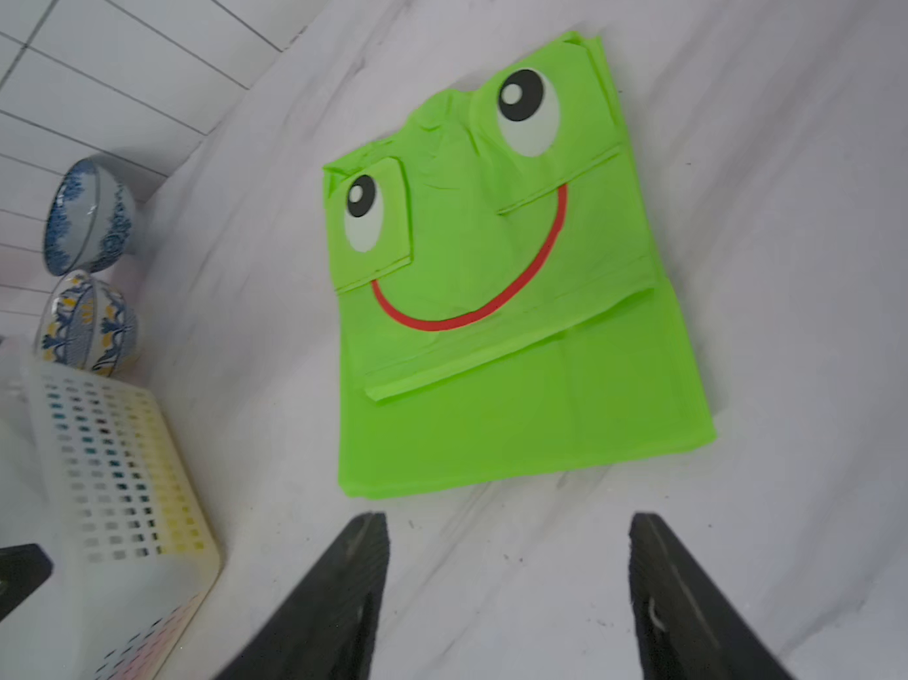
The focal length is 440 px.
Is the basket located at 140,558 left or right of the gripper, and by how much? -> 25 centimetres left
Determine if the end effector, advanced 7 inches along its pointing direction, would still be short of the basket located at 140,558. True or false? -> false
